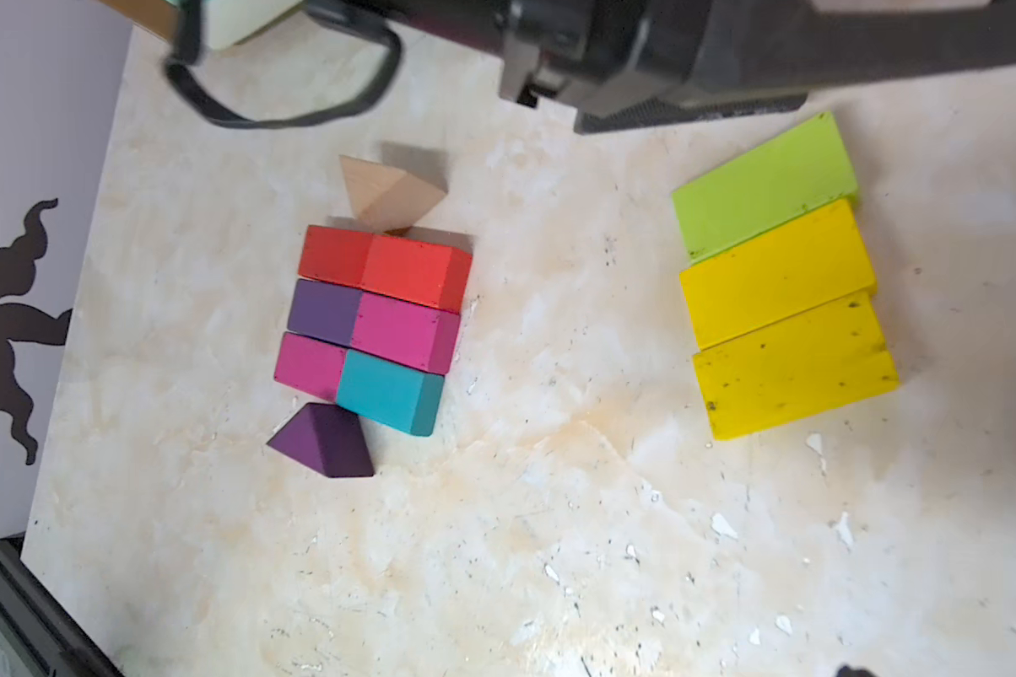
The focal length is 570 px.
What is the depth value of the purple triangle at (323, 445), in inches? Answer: Around 11in
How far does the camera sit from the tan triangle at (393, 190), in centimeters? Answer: Around 28cm
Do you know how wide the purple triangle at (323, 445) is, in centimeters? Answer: Around 5cm
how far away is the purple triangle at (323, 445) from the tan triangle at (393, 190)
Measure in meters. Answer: Around 0.12m
